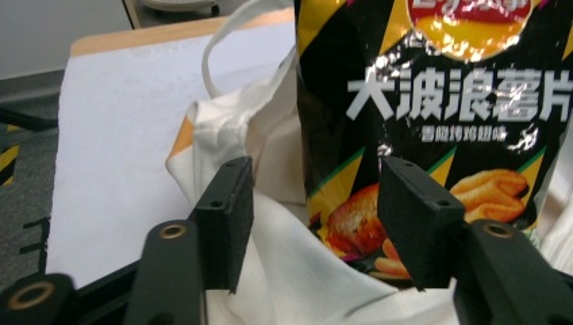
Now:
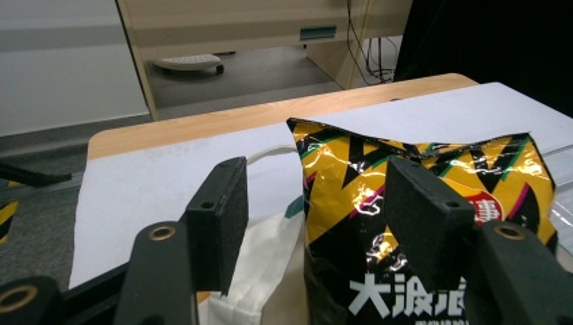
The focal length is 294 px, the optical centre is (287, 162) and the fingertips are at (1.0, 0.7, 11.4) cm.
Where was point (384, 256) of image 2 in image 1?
[387, 48]
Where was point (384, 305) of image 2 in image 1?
[387, 105]
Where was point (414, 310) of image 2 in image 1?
[420, 113]
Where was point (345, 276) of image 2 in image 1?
[343, 80]
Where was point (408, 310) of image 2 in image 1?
[414, 112]
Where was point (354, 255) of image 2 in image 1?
[352, 50]
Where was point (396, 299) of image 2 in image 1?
[401, 99]
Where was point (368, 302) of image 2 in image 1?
[368, 102]
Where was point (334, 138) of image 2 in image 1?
out of view
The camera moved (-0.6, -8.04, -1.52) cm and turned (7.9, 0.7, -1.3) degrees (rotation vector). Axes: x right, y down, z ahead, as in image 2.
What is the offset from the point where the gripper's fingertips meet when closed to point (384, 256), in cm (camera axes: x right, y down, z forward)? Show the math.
In image 1: (387, 48)
Lens distortion: small
With the camera's turn undone = (387, 48) rotated by (-7.9, -0.7, 1.3) degrees = (381, 95)
Disparity in y = 95 - 256 = -161 px
Pixels from centre = 95 - 162 = -67 px
Depth = (focal length × move down - pixels from centre × move ahead) / disparity = (294 × (-8.04) - (-67) × (-1.52)) / (-161) = (-2363.76 - 101.84) / (-161) = -2465.6 / (-161) = 15.3 cm
Right of the camera = (x - centre x) × depth / focal length = (384 - 287) × 15.3 / 294 = 5.0 cm
Down from the camera = (y - centre y) × depth / focal length = (256 - 162) × 15.3 / 294 = 4.9 cm
Offset = (right, down, depth) - fingertips = (5.0, 4.9, 15.3) - (1.0, 0.7, 11.4) = (4.0, 4.2, 3.9) cm
If I closed now, would that point be between the fingertips? no
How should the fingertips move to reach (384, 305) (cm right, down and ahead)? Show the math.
In image 1: (387, 105)
Lens distortion: small
With the camera's turn undone = (387, 105) rotated by (-7.9, -0.7, 1.3) degrees = (382, 149)
Disparity in y = 149 - 305 = -156 px
Pixels from centre = 149 - 162 = -13 px
Depth = (focal length × move down - pixels from centre × move ahead) / disparity = (294 × (-8.04) - (-13) × (-1.52)) / (-156) = (-2363.76 - 19.76) / (-156) = -2383.52 / (-156) = 15.3 cm
Right of the camera = (x - centre x) × depth / focal length = (384 - 287) × 15.3 / 294 = 5.0 cm
Down from the camera = (y - centre y) × depth / focal length = (305 - 162) × 15.3 / 294 = 7.4 cm
Offset = (right, down, depth) - fingertips = (5.0, 7.4, 15.3) - (1.0, 0.7, 11.4) = (4.0, 6.7, 3.9) cm
If I closed now, would that point be between the fingertips? no
